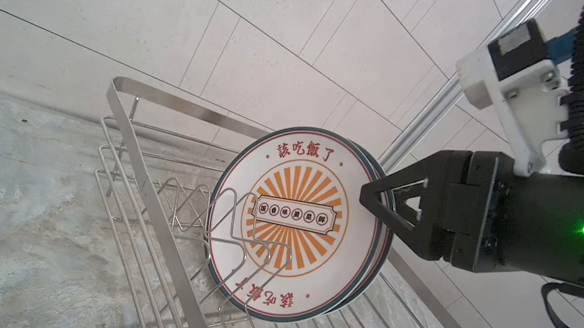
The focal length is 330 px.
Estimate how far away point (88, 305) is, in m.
0.253
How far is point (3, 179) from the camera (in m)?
0.287
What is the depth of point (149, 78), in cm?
45.8
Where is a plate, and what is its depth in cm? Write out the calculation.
Pixel: (304, 170)
Endpoints: (293, 321), (300, 127)
Size in the image = √((300 - 293)² + (321 - 127)²) = 194 px
Real size ≈ 17.7 cm
Depth = focal length × real size / size in the image = 330 × 17.7 / 194 = 30.1 cm
